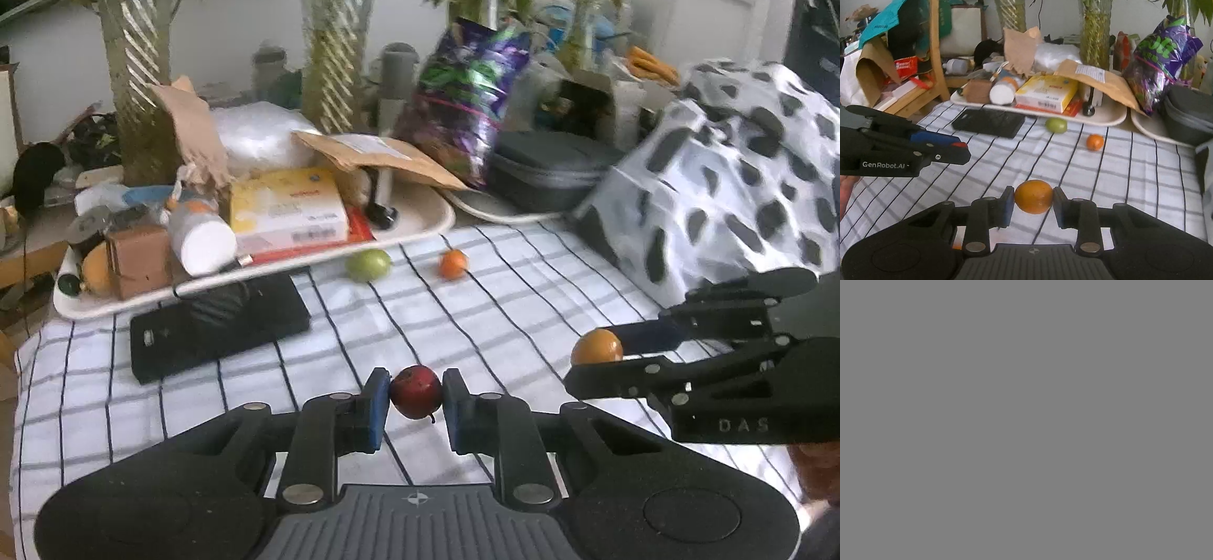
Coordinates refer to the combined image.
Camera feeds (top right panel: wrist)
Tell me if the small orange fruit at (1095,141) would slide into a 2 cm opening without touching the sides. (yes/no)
no
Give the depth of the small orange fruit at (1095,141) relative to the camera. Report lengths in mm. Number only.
297
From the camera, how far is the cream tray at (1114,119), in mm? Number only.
348
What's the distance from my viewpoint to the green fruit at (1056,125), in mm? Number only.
336
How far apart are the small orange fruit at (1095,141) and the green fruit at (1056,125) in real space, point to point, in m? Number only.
0.075
